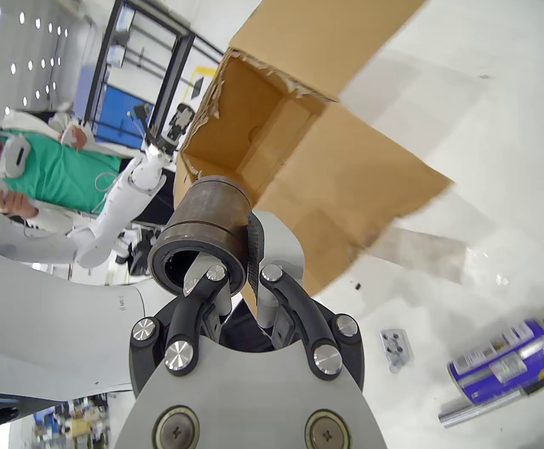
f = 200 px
Query: Which of these two is further from the camera: point column 149, row 287, point column 423, row 375?
Result: Point column 149, row 287 is more distant.
Query: Give me the range from the camera to point column 458, row 254. (in m)
Result: It's about 0.218 m away.
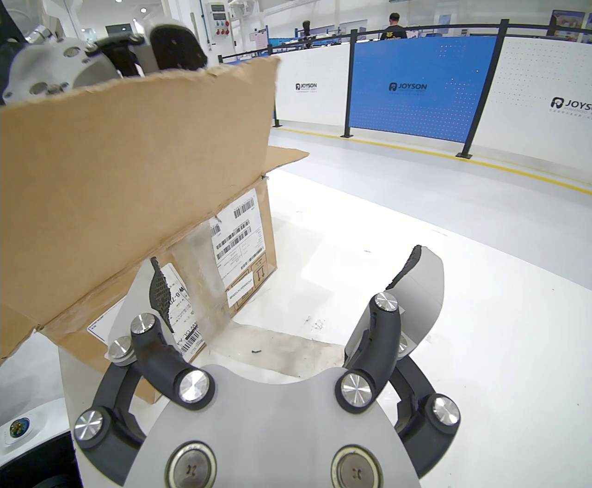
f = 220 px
Query: Which of these two is further from the camera: point column 373, row 40, point column 343, row 250?
Result: Point column 373, row 40 is more distant.
Query: Give me the range from the camera to point column 396, row 85. (in m)
Result: It's about 2.345 m away.
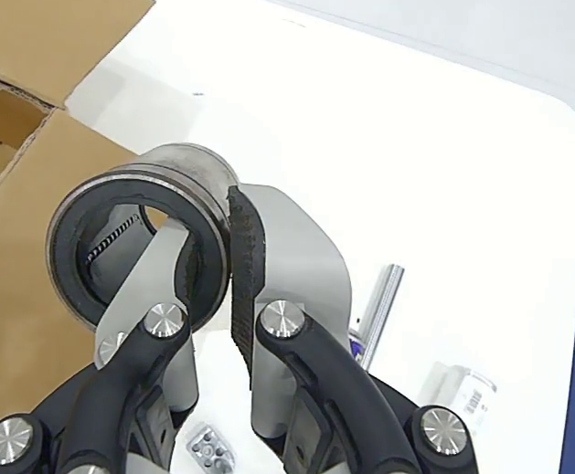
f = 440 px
Query: Which of these two is further from the camera: point column 236, row 363, point column 90, row 15?
Result: Point column 236, row 363 is more distant.
Query: Give me the range from the camera to point column 479, row 369. (in m)
Result: It's about 0.425 m away.
